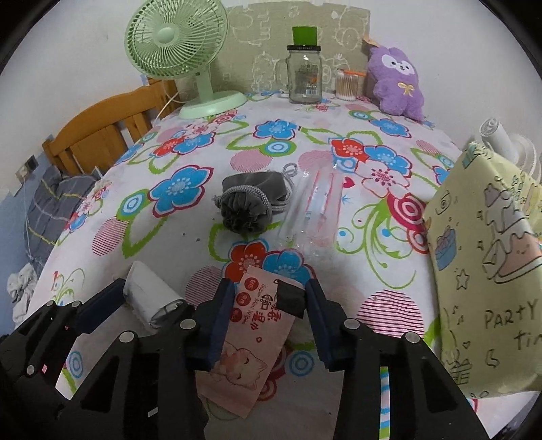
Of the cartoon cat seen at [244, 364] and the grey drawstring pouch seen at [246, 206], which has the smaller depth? the cartoon cat
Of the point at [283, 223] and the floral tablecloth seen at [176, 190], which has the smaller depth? the point at [283, 223]
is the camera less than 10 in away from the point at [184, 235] yes
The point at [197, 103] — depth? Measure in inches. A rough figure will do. 16 in
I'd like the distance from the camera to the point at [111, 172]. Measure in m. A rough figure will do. 0.29 m
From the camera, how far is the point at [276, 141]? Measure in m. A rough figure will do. 0.28 m
